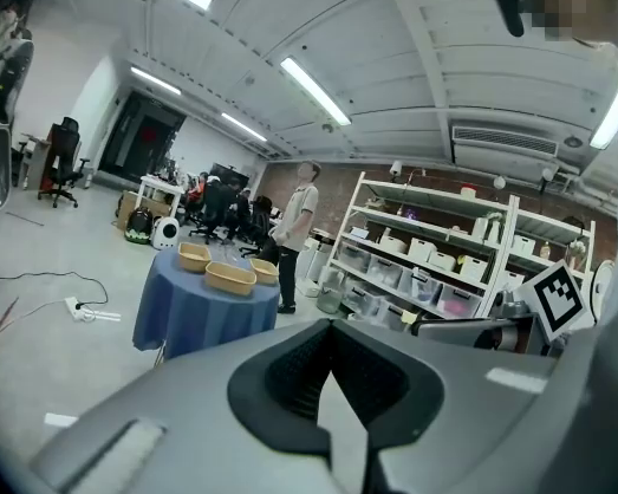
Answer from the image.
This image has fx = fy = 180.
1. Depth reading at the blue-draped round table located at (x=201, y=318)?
Roughly 1.5 ft.
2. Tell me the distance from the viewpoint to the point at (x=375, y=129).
Its depth is about 8.3 ft.
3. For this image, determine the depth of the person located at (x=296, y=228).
Roughly 5.0 ft from the viewpoint.
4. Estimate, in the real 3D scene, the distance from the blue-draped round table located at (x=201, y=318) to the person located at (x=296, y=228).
That's roughly 3.8 ft.
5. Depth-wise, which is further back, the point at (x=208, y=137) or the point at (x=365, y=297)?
I'd go with the point at (x=208, y=137).
